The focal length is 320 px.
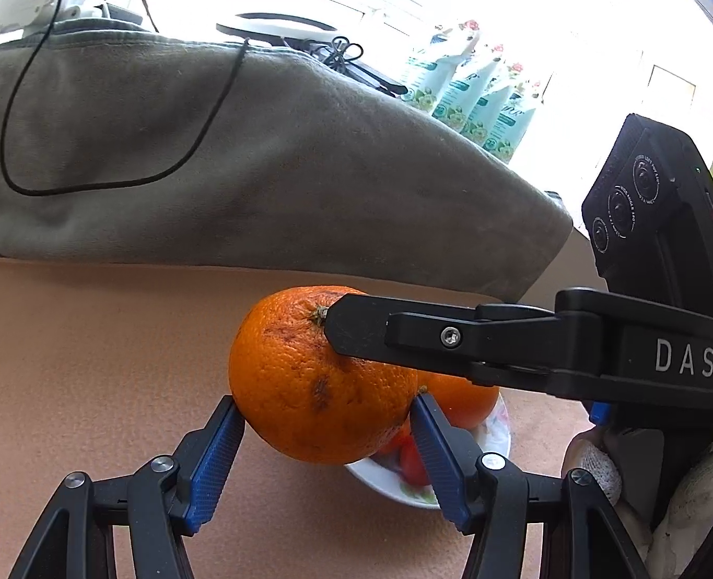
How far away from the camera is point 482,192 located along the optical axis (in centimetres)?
31.3

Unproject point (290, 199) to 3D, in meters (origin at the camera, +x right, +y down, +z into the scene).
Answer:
(-0.048, -0.068, 0.230)

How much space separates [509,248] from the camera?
39.4 centimetres

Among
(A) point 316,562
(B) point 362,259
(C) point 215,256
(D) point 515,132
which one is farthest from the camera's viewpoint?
(D) point 515,132

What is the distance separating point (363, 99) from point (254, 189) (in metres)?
0.11

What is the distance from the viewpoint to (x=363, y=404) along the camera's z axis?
94mm

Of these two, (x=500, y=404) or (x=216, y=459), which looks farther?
(x=500, y=404)

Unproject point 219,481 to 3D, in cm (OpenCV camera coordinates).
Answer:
(-4.0, 5.6, 7.5)

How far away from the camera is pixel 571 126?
1.24m

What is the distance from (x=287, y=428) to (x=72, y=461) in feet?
0.44

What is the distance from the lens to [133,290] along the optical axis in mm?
205

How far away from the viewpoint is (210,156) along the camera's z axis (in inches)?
7.56

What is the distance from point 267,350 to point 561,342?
0.270ft

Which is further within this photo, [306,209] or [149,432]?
[306,209]

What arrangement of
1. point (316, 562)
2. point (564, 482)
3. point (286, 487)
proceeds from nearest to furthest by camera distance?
point (564, 482) → point (316, 562) → point (286, 487)

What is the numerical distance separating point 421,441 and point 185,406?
0.14 meters

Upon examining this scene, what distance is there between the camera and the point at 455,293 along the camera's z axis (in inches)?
16.25

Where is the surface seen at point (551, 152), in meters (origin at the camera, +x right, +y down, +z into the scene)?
(0.994, -0.705, 1.303)

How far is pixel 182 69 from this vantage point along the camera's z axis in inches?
5.90

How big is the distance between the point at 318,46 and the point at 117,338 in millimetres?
404

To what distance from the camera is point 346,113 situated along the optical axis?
0.21 metres

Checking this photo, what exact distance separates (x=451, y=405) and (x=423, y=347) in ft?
0.45

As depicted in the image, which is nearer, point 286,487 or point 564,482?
point 564,482
